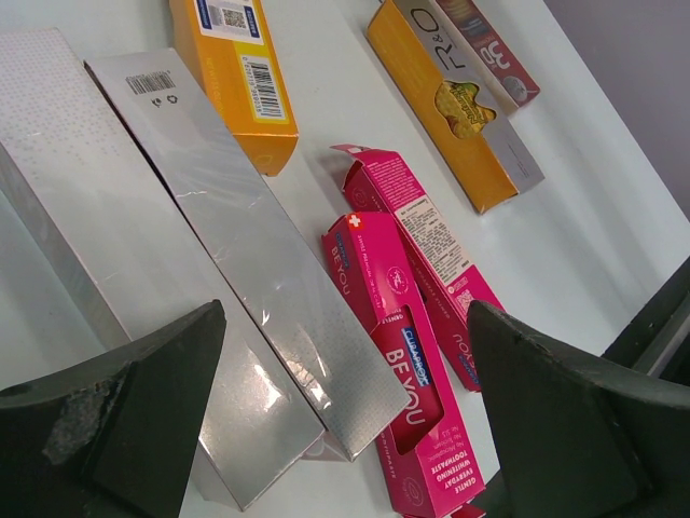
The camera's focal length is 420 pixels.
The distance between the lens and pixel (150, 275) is 15.0 cm.
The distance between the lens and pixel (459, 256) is 26.7 cm.
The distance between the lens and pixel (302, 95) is 30.0 cm.
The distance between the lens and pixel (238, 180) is 18.4 cm.
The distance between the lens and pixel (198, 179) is 17.5 cm.
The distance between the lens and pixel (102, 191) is 15.3 cm.
